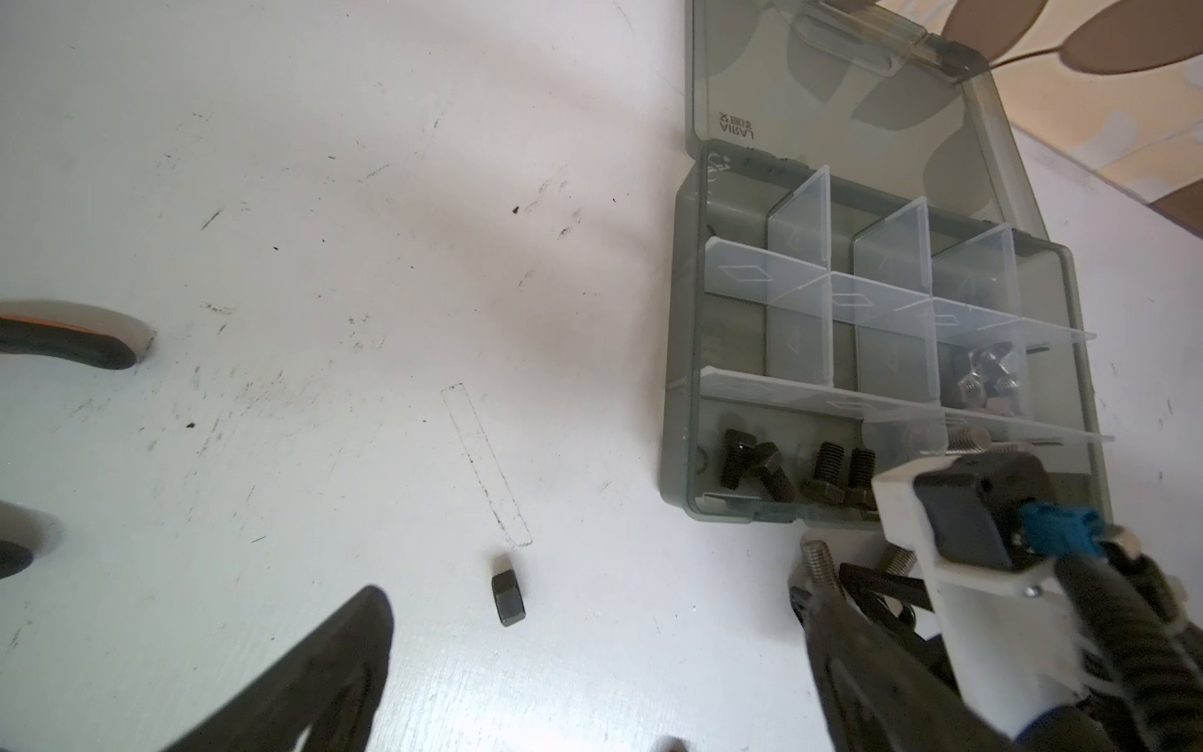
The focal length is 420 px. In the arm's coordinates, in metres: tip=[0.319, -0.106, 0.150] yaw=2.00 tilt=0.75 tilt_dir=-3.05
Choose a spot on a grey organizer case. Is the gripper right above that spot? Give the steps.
Grey organizer case: pixel (675, 391)
Spot straight below the gripper: (523, 537)
Error right in the image ≈ 0.080 m
Error up in the image ≈ 0.073 m
Image right, in the arm's axes = (cos(yaw), sin(yaw)) = (cos(2.00), sin(2.00)) = (-0.416, 0.909)
Image up, in the arm's axes = (-sin(yaw), cos(yaw)) = (-0.909, -0.416)
Move = error right * image right + error up * image up = 0.080 * (-0.416, 0.909) + 0.073 * (-0.909, -0.416) = (-0.100, 0.042) m
Goal = tip + move = (0.319, -0.106) + (-0.100, 0.042) = (0.219, -0.064) m
Distance to move = sqrt((-0.100)^2 + 0.042^2) = 0.108 m
Lined up (within 0.02 m)? 0.108 >= 0.02, so no
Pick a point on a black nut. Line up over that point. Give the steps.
Black nut: pixel (509, 596)
Spot straight below the gripper: (523, 537)
Error right in the image ≈ -0.007 m
Error up in the image ≈ -0.023 m
Image right, in the arm's axes = (cos(yaw), sin(yaw)) = (cos(2.00), sin(2.00)) = (-0.416, 0.909)
Image up, in the arm's axes = (-sin(yaw), cos(yaw)) = (-0.909, -0.416)
Move = error right * image right + error up * image up = -0.007 * (-0.416, 0.909) + (-0.023) * (-0.909, -0.416) = (0.024, 0.003) m
Goal = tip + move = (0.319, -0.106) + (0.024, 0.003) = (0.343, -0.103) m
Distance to move = sqrt(0.024^2 + 0.003^2) = 0.024 m
Lined up before moving (within 0.02 m)? 0.024 >= 0.02, so no
